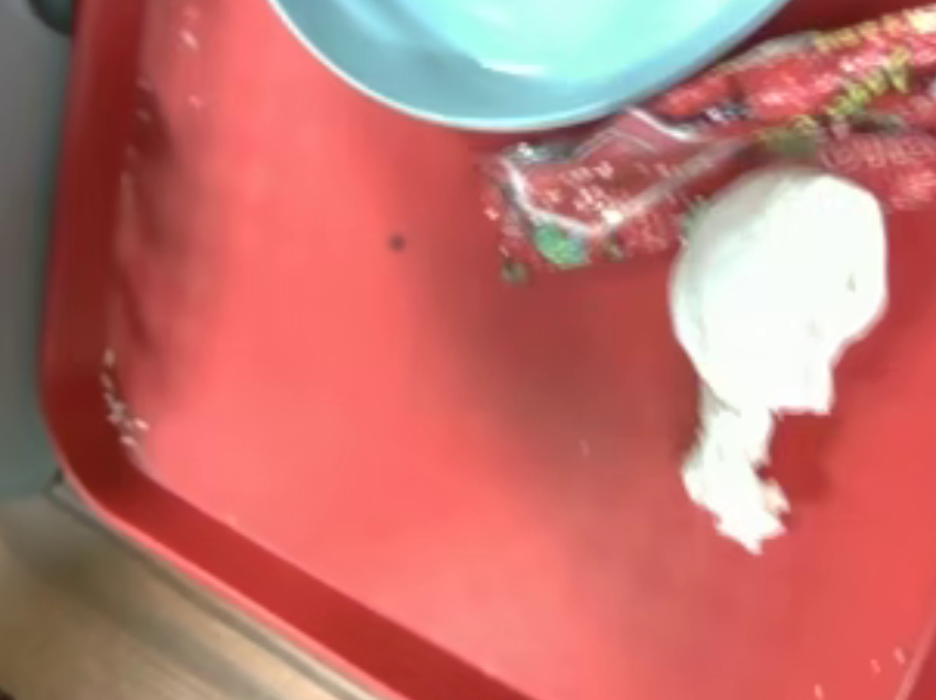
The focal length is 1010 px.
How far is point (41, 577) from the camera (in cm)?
38.5
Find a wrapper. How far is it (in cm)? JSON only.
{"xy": [829, 113], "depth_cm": 20.3}
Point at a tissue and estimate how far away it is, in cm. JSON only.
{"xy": [773, 308], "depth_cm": 19.9}
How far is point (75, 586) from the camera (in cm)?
37.5
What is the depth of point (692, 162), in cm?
22.2
